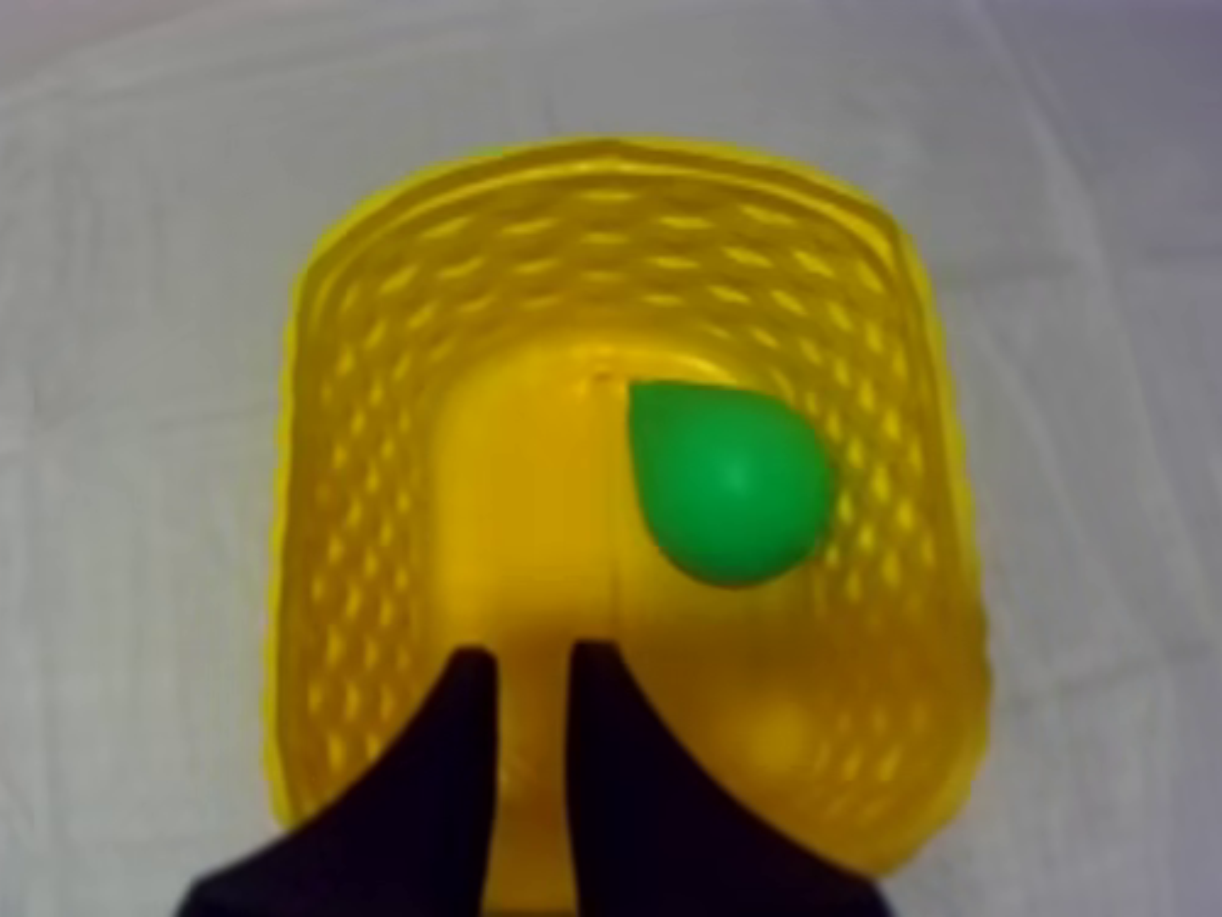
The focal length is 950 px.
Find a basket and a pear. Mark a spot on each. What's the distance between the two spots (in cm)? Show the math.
Basket: at (369, 440), depth ≈ 28.3 cm
Pear: at (730, 476), depth ≈ 28.8 cm
Difference in the image plane ≈ 11.0 cm
Depth difference = 28.8 − 28.3 = 0.5 cm
Distance = √(difference in the image plane² + depth difference²) = √(11.0² + 0.5²) = 11.0 cm
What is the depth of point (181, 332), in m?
0.36
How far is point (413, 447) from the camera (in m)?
0.32
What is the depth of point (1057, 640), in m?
0.31
